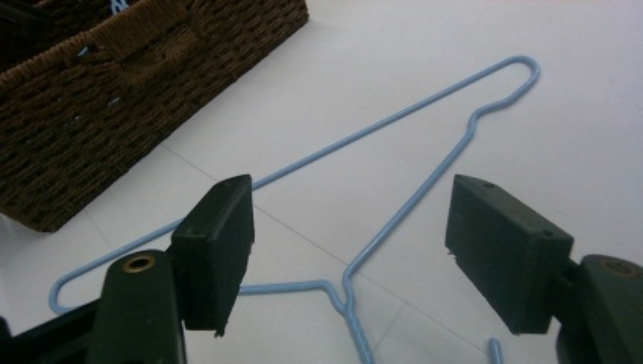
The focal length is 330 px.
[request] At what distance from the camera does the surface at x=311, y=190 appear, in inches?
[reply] That's 9.1 in.
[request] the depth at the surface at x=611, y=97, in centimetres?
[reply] Around 20.3 cm.
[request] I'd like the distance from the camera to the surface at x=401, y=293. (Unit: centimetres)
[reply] Somewhere near 16.7 cm.
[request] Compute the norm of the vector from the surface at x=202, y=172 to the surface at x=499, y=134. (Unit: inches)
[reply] It comes to 9.1 in.
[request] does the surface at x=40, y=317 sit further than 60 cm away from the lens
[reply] no
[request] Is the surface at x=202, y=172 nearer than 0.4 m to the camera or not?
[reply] yes
